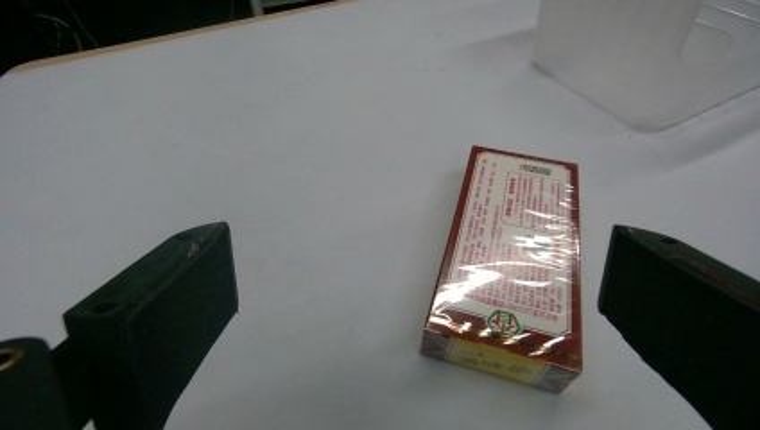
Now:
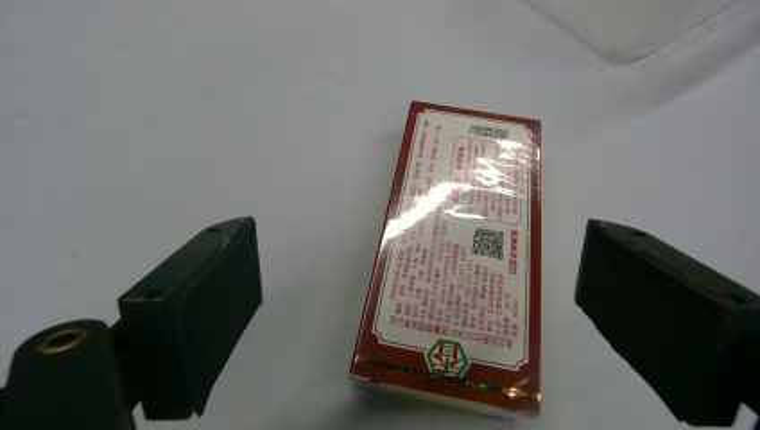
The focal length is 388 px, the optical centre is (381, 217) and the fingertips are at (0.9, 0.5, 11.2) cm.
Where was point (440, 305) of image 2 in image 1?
[497, 286]
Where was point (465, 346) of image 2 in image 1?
[518, 317]
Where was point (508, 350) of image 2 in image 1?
[553, 322]
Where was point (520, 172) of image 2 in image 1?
[561, 199]
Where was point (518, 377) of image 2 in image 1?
[563, 342]
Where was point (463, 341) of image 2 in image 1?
[516, 313]
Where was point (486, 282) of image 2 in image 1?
[534, 273]
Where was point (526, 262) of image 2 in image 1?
[567, 261]
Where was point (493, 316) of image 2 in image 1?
[541, 297]
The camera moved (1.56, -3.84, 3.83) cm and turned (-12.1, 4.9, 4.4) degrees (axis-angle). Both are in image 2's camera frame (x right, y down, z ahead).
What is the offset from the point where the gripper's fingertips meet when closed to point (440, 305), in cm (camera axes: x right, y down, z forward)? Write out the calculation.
Match in image 1: (497, 286)
Lens distortion: small
Corrected for the turn = (497, 286) rotated by (12.1, -4.9, -4.4) degrees = (462, 195)
Disparity in y = 195 - 305 = -110 px
Pixels from centre = 195 - 217 = -22 px
Depth = (focal length * move down - pixels from centre * move ahead) / disparity = (388 * (-3.84) - (-22) * 3.83) / (-110) = (-1489.92 - (-84.26)) / (-110) = -1405.66 / (-110) = 12.8 cm
Right of the camera = (x - centre x) * depth / focal length = (440 - 381) * 12.8 / 388 = 1.9 cm
Down from the camera = (y - centre y) * depth / focal length = (305 - 217) * 12.8 / 388 = 2.9 cm
From the fingertips = (right, down, depth) - fingertips = (1.9, 2.9, 12.8) - (0.9, 0.5, 11.2) = (1.0, 2.4, 1.6) cm
Would closing now pinch that exact spot? no
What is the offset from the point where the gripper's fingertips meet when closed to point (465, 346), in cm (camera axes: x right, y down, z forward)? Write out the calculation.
Match in image 1: (518, 317)
Lens distortion: small
Corrected for the turn = (518, 317) rotated by (12.1, -4.9, -4.4) degrees = (482, 223)
Disparity in y = 223 - 346 = -123 px
Pixels from centre = 223 - 217 = 6 px
Depth = (focal length * move down - pixels from centre * move ahead) / disparity = (388 * (-3.84) - 6 * 3.83) / (-123) = (-1489.92 - 22.98) / (-123) = -1512.9 / (-123) = 12.3 cm
Right of the camera = (x - centre x) * depth / focal length = (465 - 381) * 12.3 / 388 = 2.7 cm
Down from the camera = (y - centre y) * depth / focal length = (346 - 217) * 12.3 / 388 = 4.1 cm
From the fingertips = (right, down, depth) - fingertips = (2.7, 4.1, 12.3) - (0.9, 0.5, 11.2) = (1.8, 3.6, 1.1) cm
Would closing now pinch that exact spot? no
